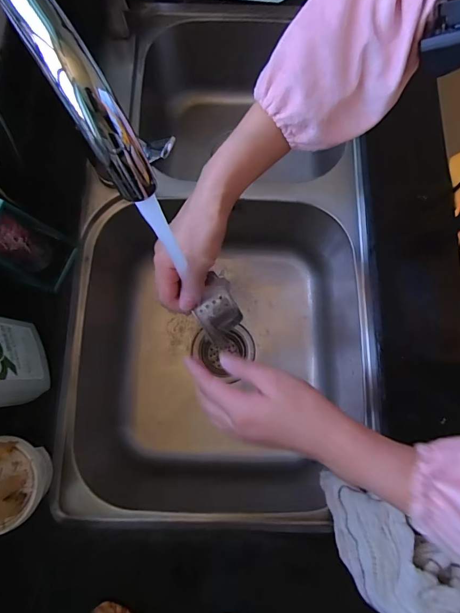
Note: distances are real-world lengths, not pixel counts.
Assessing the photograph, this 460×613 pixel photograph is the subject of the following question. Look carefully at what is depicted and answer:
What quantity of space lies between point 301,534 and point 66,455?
29.1 cm

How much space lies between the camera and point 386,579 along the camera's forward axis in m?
0.402

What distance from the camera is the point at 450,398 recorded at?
1.503 feet

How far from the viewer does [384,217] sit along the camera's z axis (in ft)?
1.665

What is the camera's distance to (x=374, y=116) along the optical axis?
30.3 centimetres

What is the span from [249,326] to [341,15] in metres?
0.506

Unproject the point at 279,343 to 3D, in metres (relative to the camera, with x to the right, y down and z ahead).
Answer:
(0.090, 0.066, 0.694)

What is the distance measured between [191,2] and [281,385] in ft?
1.974

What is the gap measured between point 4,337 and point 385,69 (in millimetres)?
416

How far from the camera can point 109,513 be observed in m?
0.465

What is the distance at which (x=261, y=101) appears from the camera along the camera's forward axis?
0.986 ft

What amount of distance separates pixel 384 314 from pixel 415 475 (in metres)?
0.269

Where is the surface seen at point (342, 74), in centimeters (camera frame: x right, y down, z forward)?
(8.5, -17.6, 27.5)

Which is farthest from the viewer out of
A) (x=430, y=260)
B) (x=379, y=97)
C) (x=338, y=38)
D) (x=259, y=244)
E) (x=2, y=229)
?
(x=259, y=244)

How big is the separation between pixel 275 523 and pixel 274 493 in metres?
0.179

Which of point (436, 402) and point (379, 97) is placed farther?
point (436, 402)

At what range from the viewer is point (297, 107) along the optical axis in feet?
0.931

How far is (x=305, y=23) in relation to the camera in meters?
0.267

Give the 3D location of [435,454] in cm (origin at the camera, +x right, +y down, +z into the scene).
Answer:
(14.6, 10.5, 27.6)

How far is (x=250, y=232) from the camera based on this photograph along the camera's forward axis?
0.656 meters

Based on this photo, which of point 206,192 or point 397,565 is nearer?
point 206,192

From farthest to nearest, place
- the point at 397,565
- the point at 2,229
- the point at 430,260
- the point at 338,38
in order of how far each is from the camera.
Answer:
1. the point at 430,260
2. the point at 397,565
3. the point at 2,229
4. the point at 338,38

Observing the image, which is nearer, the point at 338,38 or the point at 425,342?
the point at 338,38
